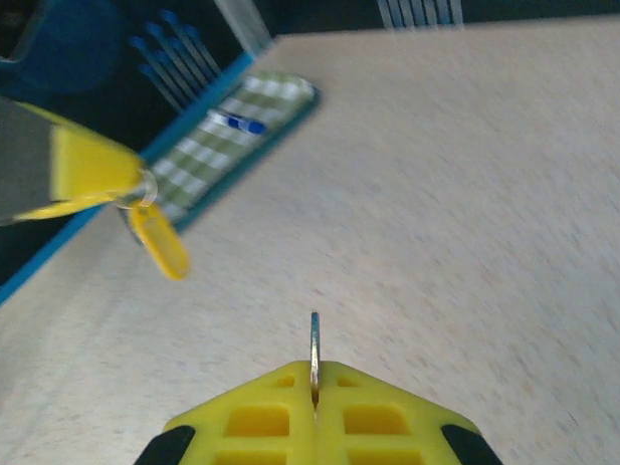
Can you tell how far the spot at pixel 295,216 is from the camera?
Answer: 41.0 cm
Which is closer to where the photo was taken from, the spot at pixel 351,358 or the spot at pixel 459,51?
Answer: the spot at pixel 351,358
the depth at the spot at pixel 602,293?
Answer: 23.9 cm
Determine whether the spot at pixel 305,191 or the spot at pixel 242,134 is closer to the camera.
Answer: the spot at pixel 305,191
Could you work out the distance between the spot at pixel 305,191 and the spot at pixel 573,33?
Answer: 31.5 cm
